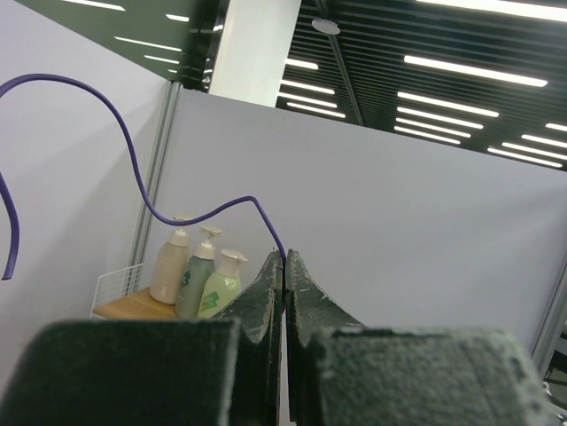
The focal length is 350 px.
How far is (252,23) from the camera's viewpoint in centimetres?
135.9

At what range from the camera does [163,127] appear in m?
0.940

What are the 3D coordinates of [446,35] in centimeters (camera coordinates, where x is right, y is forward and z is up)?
(102.8, 223.9, 116.2)

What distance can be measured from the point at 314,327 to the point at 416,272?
2.629 feet

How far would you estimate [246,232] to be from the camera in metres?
0.907

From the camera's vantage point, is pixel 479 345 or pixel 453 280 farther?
pixel 453 280

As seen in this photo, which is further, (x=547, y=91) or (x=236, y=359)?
(x=547, y=91)

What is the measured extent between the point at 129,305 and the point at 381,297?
573mm

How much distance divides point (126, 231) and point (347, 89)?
3268 mm

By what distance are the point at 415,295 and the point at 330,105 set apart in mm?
3871

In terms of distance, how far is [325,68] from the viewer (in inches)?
131.99

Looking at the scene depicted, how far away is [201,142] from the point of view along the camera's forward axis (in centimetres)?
92.7

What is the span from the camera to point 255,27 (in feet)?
4.564

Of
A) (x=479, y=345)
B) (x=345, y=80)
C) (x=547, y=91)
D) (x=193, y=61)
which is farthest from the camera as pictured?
(x=345, y=80)

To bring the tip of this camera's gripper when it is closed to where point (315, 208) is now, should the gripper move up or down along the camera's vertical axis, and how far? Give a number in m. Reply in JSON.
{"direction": "up", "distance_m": 0.033}

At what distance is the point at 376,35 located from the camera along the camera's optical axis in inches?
97.22

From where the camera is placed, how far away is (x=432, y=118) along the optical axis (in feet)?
12.769

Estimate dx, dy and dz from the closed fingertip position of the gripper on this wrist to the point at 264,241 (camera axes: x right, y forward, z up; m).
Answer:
(-0.061, 0.747, -0.053)

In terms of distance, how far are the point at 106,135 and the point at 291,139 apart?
16.98 inches

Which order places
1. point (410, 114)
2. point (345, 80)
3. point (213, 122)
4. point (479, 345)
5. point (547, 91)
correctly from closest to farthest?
1. point (479, 345)
2. point (213, 122)
3. point (547, 91)
4. point (345, 80)
5. point (410, 114)

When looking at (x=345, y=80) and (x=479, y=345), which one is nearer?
(x=479, y=345)

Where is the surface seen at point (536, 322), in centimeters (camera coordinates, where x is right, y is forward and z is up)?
(54.0, 75.1, -23.7)

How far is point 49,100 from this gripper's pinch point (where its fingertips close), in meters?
0.705

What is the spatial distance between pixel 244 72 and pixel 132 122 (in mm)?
695

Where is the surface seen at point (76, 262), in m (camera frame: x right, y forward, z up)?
(-0.502, 0.814, -0.114)

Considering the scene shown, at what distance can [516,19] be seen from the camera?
1.938m

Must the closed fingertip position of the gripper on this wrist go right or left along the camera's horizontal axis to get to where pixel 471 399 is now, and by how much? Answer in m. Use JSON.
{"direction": "right", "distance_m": 0.018}
